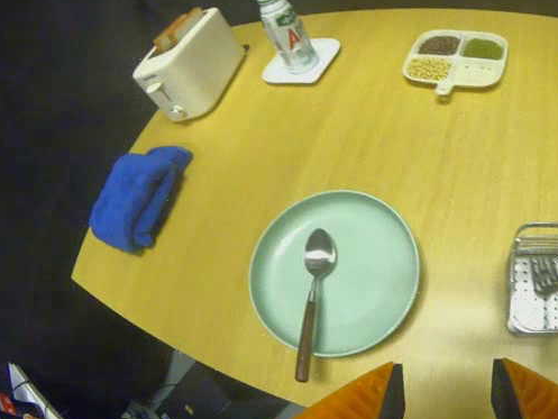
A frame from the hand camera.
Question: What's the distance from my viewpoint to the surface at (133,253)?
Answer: 61.5 cm.

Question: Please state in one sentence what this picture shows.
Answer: The picture shows a light wooden table, seen from above, holding a pale green plate with a spoon and several other kitchen items.

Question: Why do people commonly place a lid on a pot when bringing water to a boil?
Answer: A lid traps heat and steam, which helps the water boil sooner.

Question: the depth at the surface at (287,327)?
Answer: 40.1 cm.

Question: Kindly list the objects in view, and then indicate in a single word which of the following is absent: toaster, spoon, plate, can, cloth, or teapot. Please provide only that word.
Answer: Teapot

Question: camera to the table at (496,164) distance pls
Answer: 38.5 cm.

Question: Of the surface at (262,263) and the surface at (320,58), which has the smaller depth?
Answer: The surface at (262,263).

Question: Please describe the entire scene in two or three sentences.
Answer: A spoon with a brown handle rests on a pale green plate on a light wooden table. Around it are a blue cloth, a white toaster holding bread, a can on a white coaster, a divided white dish with small foods, and a metal basket containing a utensil. Orange gripper fingers are visible at the lower edge, and the area beyond the table is dark.

